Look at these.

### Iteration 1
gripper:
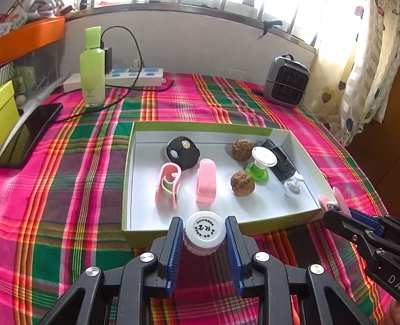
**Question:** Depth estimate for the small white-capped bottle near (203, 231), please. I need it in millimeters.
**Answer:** 107

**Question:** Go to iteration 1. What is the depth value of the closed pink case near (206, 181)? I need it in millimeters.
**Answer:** 181

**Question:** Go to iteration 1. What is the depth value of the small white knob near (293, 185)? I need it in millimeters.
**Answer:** 206


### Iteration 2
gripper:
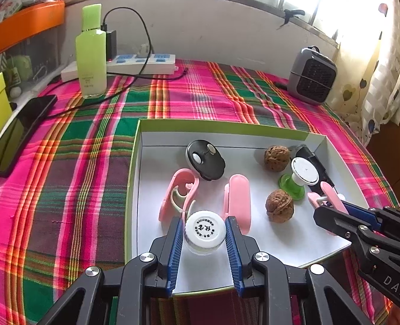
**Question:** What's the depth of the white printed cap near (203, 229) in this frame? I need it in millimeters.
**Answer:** 109

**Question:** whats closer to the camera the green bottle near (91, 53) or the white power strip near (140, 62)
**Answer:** green bottle

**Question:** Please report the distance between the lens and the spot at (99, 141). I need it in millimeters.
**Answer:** 185

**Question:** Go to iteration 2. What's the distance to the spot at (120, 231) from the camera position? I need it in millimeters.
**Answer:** 124

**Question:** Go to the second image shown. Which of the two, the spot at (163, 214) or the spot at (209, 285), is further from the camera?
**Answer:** spot at (163, 214)

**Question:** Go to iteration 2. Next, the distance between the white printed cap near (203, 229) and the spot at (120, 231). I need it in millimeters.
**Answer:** 68

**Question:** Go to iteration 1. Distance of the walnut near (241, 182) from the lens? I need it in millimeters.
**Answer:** 188

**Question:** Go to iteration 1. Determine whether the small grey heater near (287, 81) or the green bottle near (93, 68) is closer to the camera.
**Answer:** green bottle

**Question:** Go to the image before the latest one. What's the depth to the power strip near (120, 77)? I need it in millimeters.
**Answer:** 358

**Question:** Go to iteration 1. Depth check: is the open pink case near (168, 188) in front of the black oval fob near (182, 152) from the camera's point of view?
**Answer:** yes

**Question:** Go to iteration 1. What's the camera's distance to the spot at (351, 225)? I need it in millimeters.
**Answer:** 104

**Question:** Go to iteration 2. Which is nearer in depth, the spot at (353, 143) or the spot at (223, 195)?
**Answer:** spot at (223, 195)

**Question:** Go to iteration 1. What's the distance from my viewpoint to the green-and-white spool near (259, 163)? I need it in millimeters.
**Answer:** 216

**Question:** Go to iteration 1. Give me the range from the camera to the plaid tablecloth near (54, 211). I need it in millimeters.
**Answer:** 146

